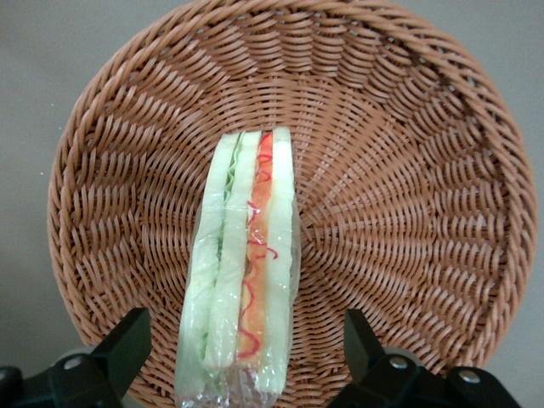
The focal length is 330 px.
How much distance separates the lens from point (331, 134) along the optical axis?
22.6 cm

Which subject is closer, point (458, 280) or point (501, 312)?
point (501, 312)

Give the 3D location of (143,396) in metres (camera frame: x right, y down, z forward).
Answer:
(-0.089, 0.127, 0.221)

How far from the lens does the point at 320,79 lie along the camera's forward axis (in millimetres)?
221

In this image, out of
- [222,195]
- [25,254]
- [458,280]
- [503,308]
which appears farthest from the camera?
[25,254]

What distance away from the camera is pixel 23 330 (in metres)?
0.28

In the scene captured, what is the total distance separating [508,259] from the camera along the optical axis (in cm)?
19.2

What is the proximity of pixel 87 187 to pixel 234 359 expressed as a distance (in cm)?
14.7

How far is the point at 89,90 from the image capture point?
0.620 feet

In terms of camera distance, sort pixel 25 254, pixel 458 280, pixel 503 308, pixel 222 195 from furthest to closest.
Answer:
1. pixel 25 254
2. pixel 458 280
3. pixel 503 308
4. pixel 222 195

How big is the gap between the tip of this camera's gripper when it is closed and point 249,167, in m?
0.08

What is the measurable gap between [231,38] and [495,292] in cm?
22.1

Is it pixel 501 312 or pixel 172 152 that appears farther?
pixel 172 152

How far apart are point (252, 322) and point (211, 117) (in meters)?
0.14

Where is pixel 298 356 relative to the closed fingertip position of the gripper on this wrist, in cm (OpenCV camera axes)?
(3.1, 6.3, 9.3)

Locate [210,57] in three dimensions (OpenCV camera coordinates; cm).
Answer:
(-3.9, -9.2, 20.1)

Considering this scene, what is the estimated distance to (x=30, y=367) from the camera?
286 millimetres

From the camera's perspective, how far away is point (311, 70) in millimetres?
218

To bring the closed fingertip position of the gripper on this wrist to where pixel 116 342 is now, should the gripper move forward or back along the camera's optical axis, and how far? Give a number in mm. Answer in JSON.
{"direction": "back", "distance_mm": 46}

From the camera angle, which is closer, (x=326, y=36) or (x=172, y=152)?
(x=326, y=36)

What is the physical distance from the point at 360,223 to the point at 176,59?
0.522 ft

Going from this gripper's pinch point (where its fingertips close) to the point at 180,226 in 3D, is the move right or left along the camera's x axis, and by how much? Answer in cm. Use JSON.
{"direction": "left", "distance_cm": 5.7}

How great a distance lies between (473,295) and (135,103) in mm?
245

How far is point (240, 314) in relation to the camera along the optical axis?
0.14 m

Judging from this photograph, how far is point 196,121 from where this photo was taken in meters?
0.23

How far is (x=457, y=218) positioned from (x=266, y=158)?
138 millimetres

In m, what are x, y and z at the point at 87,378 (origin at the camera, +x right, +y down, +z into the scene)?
(-0.055, 0.050, 0.096)
